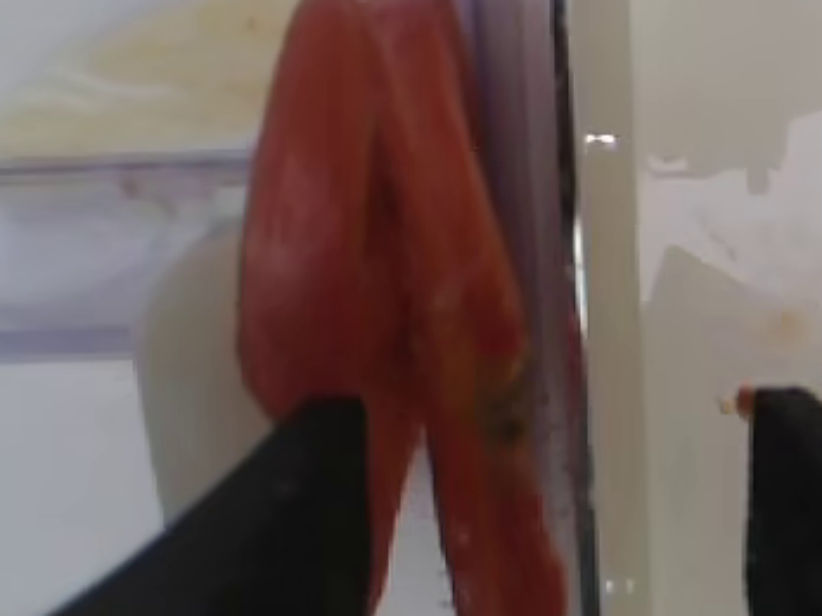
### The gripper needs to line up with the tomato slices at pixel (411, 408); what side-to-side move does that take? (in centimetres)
left: 1.9 centimetres

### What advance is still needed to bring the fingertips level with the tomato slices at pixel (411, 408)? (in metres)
0.030 metres

